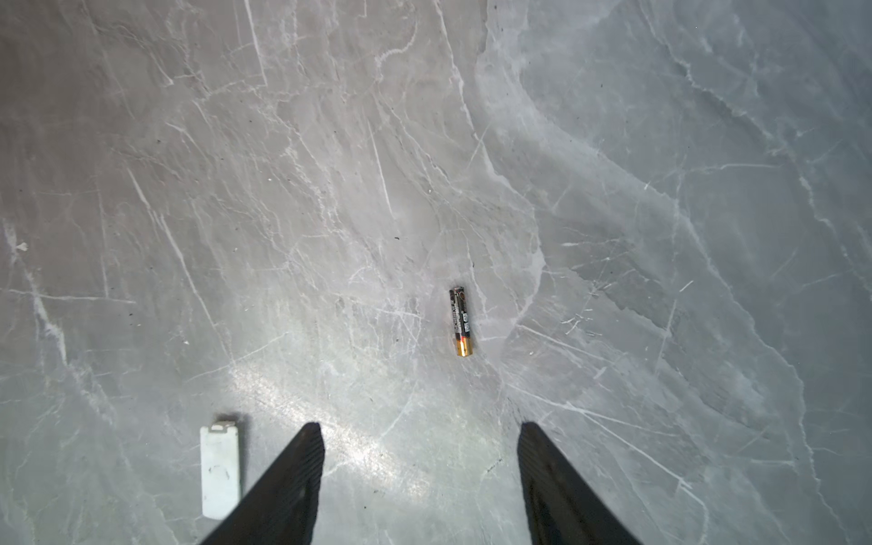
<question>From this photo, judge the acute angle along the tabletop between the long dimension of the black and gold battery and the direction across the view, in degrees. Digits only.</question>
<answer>83</answer>
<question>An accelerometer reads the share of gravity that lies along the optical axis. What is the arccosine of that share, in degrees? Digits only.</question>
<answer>2</answer>
